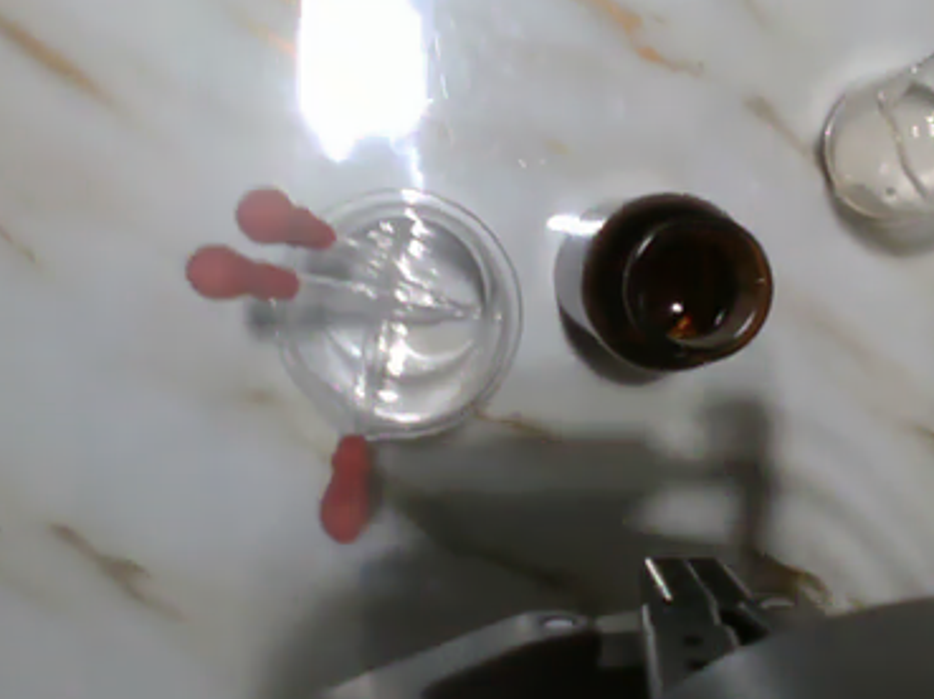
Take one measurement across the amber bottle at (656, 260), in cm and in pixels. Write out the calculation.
Actual size: about 5.4 cm
Edges: (638, 198), (689, 368)
Apparent size = sqrt((689 - 638)^2 + (368 - 198)^2) = 177 px
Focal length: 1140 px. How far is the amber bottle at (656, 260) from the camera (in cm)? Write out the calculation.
Depth = focal length * actual size / apparent size = 1140 * 5.4 / 177 = 34.8 cm
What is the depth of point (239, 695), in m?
0.425
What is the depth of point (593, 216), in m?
0.415
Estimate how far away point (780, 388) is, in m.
0.434
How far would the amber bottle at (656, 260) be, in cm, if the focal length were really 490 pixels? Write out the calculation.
Depth = focal length * actual size / apparent size = 490 * 5.4 / 177 = 14.9 cm
